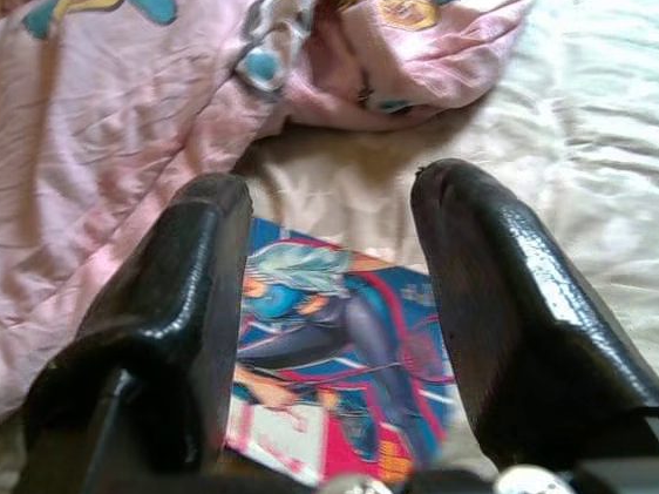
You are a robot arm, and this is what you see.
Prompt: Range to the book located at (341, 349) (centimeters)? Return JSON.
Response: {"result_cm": 29.5}

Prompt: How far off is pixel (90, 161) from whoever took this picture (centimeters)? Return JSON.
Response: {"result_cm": 33.5}

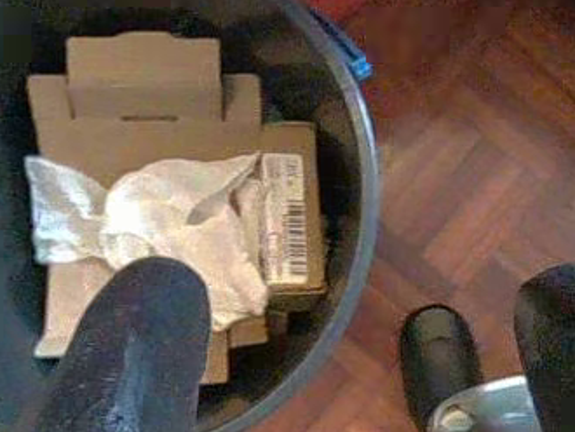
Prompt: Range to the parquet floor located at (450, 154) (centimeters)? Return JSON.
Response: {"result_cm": 66.2}

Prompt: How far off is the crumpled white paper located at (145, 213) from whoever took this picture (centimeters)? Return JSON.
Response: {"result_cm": 51.6}

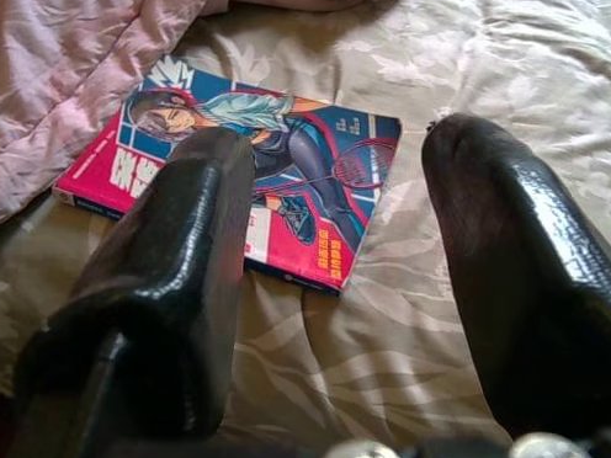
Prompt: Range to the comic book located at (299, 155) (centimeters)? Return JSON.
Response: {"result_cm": 37.3}

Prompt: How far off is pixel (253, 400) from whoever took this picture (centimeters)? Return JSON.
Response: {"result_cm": 33.0}

